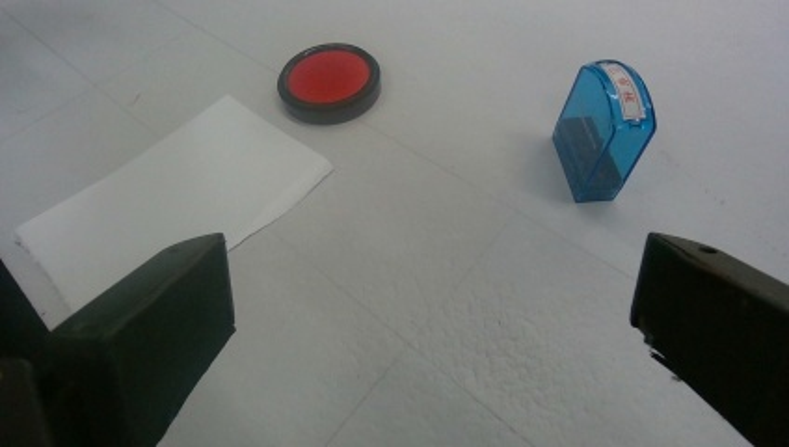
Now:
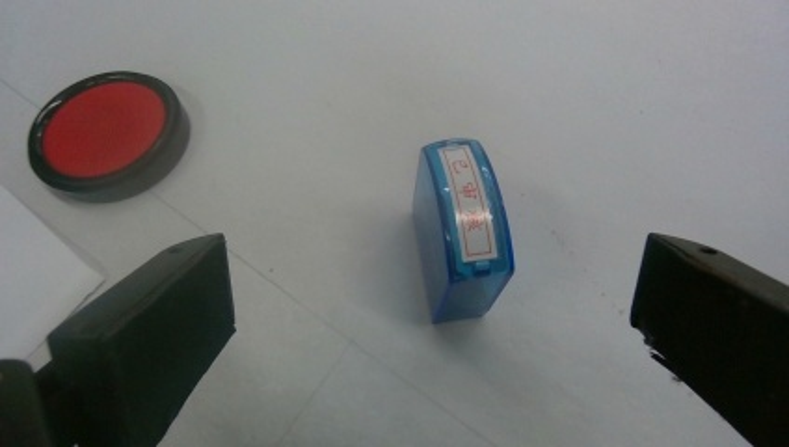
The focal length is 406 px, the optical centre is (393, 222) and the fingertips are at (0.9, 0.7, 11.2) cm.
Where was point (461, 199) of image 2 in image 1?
[619, 86]
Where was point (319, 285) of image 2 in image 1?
[488, 177]
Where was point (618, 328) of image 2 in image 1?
[720, 211]
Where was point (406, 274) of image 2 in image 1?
[552, 173]
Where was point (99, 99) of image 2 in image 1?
[324, 59]
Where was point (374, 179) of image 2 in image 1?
[522, 116]
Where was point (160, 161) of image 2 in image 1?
[365, 100]
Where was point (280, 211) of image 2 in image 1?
[453, 133]
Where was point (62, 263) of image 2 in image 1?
[303, 157]
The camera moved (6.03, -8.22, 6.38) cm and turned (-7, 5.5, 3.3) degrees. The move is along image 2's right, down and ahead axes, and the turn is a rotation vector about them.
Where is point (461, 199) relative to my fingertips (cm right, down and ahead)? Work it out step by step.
Same point in image 1: (619, 86)
Lens distortion: small
Corrected for the turn = (619, 86) rotated by (7, -5.5, -3.3) degrees = (571, 24)
Shift in y = 24 - 199 = -175 px
Pixels from centre = 24 - 222 = -198 px
Depth = (focal length * move down - pixels from centre * move ahead) / shift = (406 * (-8.22) - (-198) * 6.38) / (-175) = (-3337.32 - (-1263.24)) / (-175) = -2074.08 / (-175) = 11.9 cm
Right of the camera = (x - centre x) * depth / focal length = (461 - 393) * 11.9 / 406 = 2.0 cm
Down from the camera = (y - centre y) * depth / focal length = (199 - 222) * 11.9 / 406 = -0.7 cm
Offset = (right, down, depth) - fingertips = (2.0, -0.7, 11.9) - (0.9, 0.7, 11.2) = (1.1, -1.4, 0.7) cm
Between the fingers? maybe
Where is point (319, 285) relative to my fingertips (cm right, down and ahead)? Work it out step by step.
Same point in image 1: (488, 177)
Lens distortion: small
Corrected for the turn = (488, 177) rotated by (7, -5.5, -3.3) degrees = (445, 123)
Shift in y = 123 - 285 = -162 px
Pixels from centre = 123 - 222 = -99 px
Depth = (focal length * move down - pixels from centre * move ahead) / shift = (406 * (-8.22) - (-99) * 6.38) / (-162) = (-3337.32 - (-631.62)) / (-162) = -2705.7 / (-162) = 16.7 cm
Right of the camera = (x - centre x) * depth / focal length = (319 - 393) * 16.7 / 406 = -3.0 cm
Down from the camera = (y - centre y) * depth / focal length = (285 - 222) * 16.7 / 406 = 2.6 cm
Offset = (right, down, depth) - fingertips = (-3.0, 2.6, 16.7) - (0.9, 0.7, 11.2) = (-3.9, 1.9, 5.5) cm
Between the fingers? no
